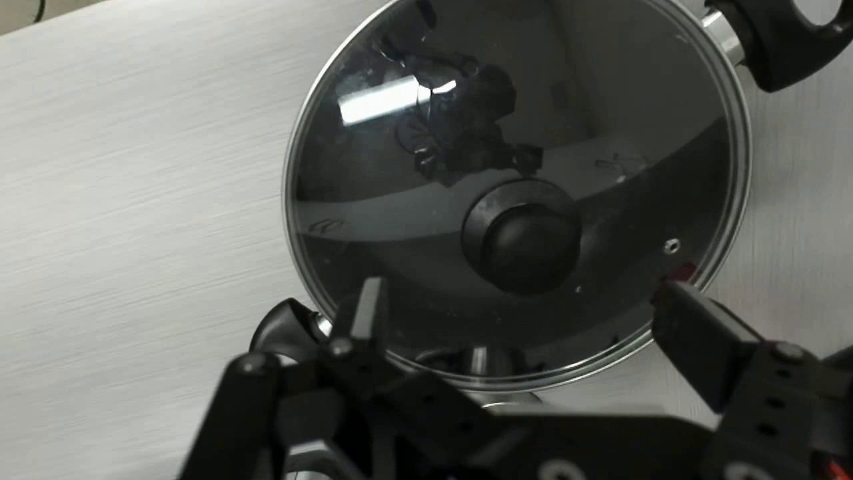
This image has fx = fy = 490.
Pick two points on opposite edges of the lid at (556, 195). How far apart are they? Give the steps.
Real size ≈ 24.1 cm
Opposite edges: (284, 195), (744, 195)
Size in pixels = 744 - 284 = 460 px
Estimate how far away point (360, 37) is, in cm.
22.3
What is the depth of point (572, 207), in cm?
22.7
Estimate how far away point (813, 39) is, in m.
0.227
